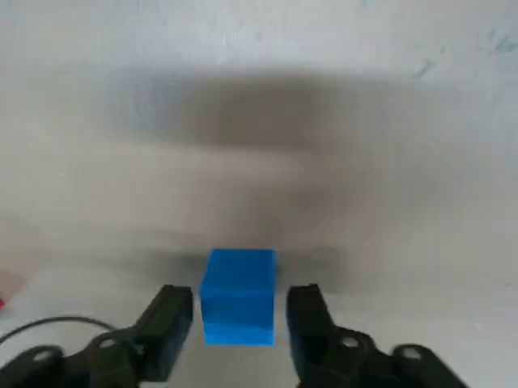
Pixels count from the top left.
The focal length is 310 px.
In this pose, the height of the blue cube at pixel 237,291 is three centimetres.
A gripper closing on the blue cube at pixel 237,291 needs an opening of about three centimetres.
